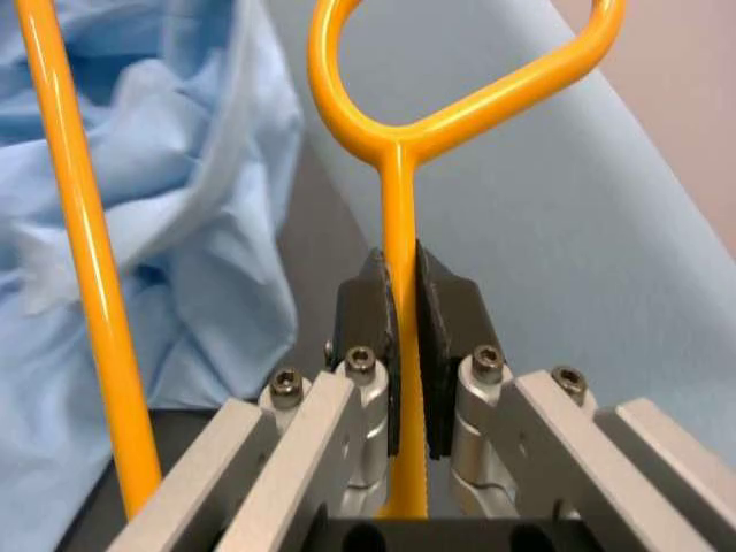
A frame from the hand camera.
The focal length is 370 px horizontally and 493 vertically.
Prompt: Where in the image can you see an orange stem? If it isn't there, say "skip".
Response: [399, 229]

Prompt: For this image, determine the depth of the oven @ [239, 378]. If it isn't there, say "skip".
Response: skip

